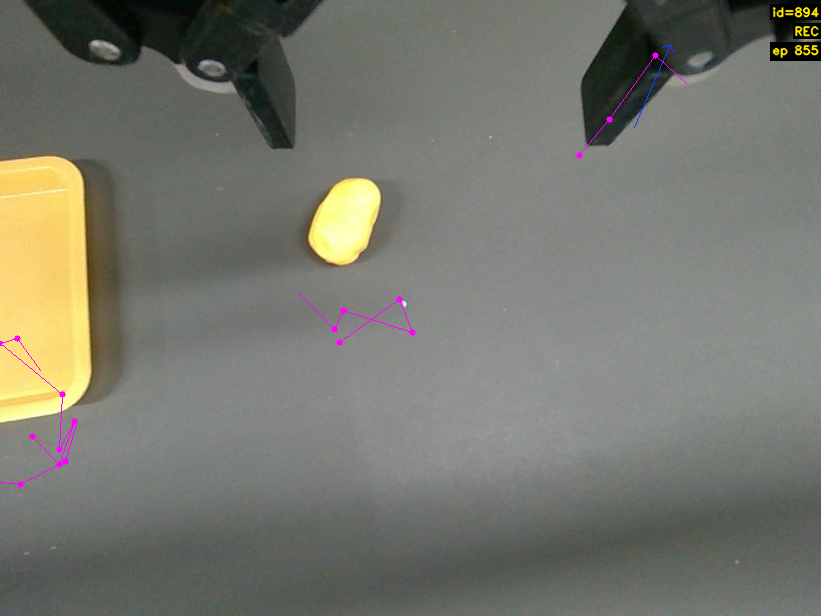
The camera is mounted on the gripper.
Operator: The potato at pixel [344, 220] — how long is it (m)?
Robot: I'd say 0.092 metres.
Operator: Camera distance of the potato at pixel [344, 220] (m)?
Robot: Approximately 0.491 metres.
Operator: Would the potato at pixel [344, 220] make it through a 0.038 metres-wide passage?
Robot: no
